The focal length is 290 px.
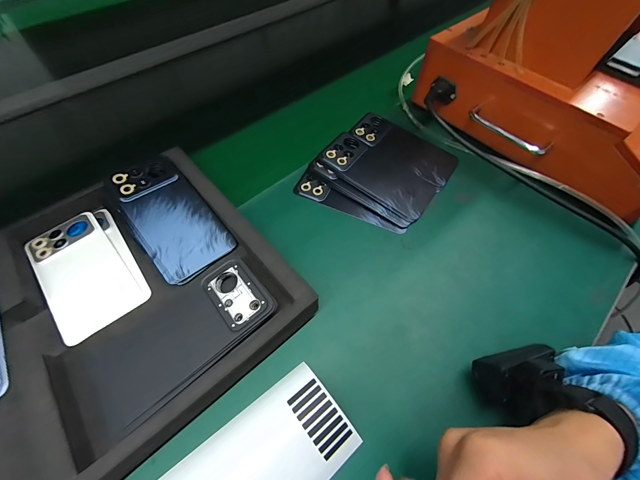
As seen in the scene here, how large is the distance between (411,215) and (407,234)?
1.14 inches

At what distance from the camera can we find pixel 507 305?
31.6cm

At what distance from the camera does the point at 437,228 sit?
1.202 ft

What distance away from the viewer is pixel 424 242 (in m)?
0.35

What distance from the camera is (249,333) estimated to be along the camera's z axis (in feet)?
0.85

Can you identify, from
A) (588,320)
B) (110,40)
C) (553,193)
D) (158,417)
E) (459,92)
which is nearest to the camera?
(158,417)

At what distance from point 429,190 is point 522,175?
0.11 m

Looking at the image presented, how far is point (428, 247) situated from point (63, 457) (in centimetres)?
37.1

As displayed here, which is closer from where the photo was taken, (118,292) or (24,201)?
(118,292)

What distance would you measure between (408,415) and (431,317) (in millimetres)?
98

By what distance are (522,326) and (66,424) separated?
411 millimetres

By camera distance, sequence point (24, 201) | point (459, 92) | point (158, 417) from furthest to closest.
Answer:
point (24, 201), point (459, 92), point (158, 417)

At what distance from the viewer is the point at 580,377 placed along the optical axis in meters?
0.24

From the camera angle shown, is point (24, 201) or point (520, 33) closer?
point (520, 33)

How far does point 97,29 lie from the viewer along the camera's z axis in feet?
3.51

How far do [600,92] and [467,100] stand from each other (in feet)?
0.48

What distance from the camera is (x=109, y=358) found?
25.7 centimetres

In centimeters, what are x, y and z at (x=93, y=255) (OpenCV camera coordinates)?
(-25.2, 1.7, 32.1)

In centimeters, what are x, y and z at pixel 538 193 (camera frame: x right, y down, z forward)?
(27.8, -6.0, 36.7)

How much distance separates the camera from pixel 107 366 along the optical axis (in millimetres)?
252

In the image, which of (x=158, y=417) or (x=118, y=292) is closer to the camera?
(x=158, y=417)

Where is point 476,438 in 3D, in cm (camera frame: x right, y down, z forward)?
(8.9, 11.3, 16.4)

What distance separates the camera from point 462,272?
0.34 meters
